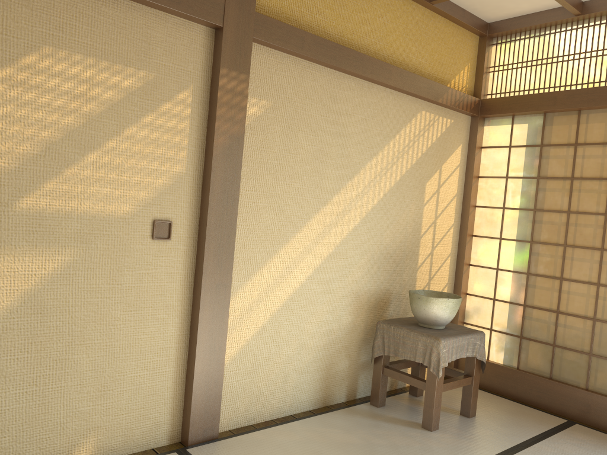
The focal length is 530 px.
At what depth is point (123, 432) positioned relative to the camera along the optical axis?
2.64m

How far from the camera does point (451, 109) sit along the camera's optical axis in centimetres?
422

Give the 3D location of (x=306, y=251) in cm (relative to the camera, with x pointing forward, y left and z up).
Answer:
(334, -2, -15)

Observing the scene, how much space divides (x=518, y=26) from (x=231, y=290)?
3099 millimetres

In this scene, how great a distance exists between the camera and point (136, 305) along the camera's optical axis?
2.63 metres

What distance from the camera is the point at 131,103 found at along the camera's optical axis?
253cm

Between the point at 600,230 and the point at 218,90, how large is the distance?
9.27 feet

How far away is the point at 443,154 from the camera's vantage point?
422cm

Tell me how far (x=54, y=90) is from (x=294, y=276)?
5.57 feet

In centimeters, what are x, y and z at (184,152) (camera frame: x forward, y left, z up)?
(273, 62, 39)

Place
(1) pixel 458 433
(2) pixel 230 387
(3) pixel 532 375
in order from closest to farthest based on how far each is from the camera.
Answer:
1. (2) pixel 230 387
2. (1) pixel 458 433
3. (3) pixel 532 375

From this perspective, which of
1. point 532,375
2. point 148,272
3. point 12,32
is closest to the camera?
point 12,32

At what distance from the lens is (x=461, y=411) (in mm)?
3619

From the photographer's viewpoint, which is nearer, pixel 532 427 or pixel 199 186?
pixel 199 186

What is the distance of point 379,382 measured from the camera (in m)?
3.62

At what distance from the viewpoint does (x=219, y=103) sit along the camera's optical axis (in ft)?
9.04

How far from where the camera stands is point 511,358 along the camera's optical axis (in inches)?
164

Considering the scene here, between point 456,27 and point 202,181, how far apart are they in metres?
2.60

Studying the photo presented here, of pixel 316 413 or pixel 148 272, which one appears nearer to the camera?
pixel 148 272

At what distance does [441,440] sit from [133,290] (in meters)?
2.02

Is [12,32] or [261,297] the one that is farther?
[261,297]

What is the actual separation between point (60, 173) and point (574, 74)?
3.58 metres

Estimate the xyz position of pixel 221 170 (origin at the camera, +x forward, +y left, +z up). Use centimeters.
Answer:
(280, 43, 30)
